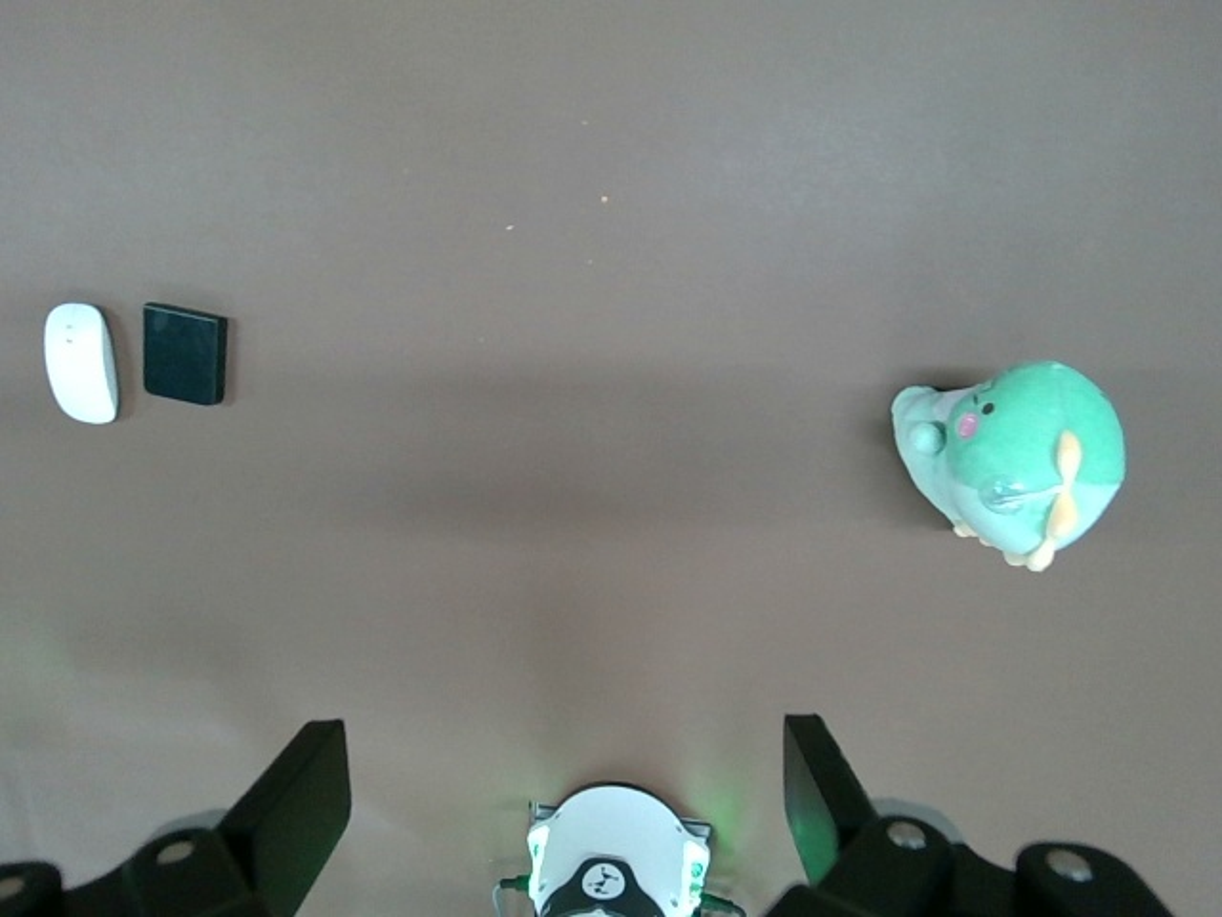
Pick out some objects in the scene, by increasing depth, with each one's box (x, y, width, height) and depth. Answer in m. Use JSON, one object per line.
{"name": "green plush toy", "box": [892, 361, 233, 210], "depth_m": 0.443}
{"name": "black square box", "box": [143, 304, 84, 101], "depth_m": 0.671}
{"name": "white computer mouse", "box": [44, 304, 74, 120], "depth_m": 0.678}

